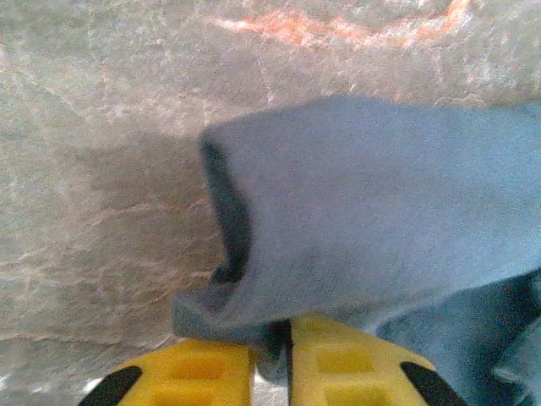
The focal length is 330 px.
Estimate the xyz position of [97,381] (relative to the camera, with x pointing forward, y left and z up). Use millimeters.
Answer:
(99, 51, -53)

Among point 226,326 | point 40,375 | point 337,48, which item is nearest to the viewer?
point 226,326

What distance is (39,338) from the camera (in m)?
0.093

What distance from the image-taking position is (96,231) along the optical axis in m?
0.095

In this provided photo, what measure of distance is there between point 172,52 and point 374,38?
0.071 meters

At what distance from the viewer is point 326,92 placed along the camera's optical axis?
0.115 m

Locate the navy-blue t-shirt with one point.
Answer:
(363,212)

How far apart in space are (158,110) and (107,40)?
0.074ft

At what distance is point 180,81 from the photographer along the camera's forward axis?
0.099 metres

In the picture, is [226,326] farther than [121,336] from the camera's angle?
No

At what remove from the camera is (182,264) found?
104mm

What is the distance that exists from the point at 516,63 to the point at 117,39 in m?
0.160

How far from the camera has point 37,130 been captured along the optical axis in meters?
0.088

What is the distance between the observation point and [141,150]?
0.317 feet

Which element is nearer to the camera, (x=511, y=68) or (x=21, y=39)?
(x=21, y=39)

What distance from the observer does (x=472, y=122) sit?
0.427 feet

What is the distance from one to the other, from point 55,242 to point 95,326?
27 millimetres

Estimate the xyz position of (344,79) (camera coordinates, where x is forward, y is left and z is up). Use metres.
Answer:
(0.116, -0.027, 0.044)
